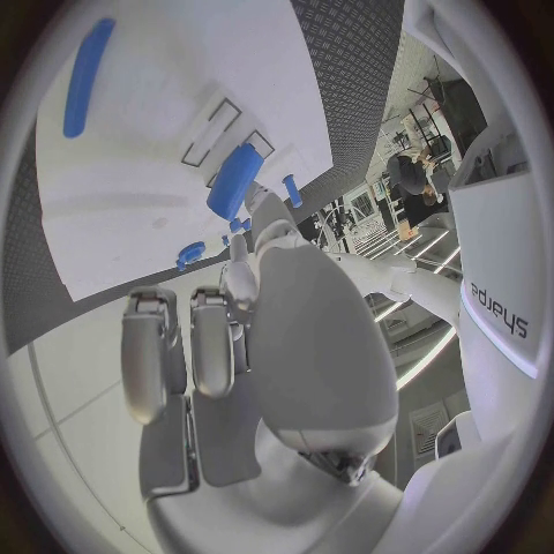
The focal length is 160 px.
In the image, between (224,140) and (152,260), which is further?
(152,260)

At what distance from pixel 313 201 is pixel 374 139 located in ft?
0.777

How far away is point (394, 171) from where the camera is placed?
1252 mm

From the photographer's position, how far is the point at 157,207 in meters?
0.141

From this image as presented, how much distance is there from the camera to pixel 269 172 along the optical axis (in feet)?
0.665

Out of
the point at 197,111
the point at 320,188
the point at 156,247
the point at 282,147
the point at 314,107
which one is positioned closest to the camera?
the point at 197,111

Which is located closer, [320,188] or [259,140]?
[259,140]

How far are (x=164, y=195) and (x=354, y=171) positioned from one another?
0.460 m

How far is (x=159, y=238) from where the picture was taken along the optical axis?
197 millimetres

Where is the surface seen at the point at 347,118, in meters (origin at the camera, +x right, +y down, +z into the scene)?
(0.106, -0.175, 0.159)

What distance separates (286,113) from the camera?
12.2cm

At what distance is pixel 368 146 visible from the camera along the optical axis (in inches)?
10.09

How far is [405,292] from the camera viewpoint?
360 mm

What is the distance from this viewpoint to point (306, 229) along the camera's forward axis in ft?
5.379

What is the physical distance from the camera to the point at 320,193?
415mm

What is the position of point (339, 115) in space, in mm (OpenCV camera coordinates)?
(90, -169, 153)

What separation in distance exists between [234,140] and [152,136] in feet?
0.216

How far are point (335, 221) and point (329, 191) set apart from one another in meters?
0.342

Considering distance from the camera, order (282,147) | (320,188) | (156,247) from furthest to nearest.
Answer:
1. (320,188)
2. (156,247)
3. (282,147)

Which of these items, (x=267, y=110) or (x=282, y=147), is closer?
(x=267, y=110)

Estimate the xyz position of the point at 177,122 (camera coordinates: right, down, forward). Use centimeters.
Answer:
(-6.8, -8.8, 8.0)

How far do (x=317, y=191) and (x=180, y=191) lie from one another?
1.140ft

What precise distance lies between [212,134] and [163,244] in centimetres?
18.6
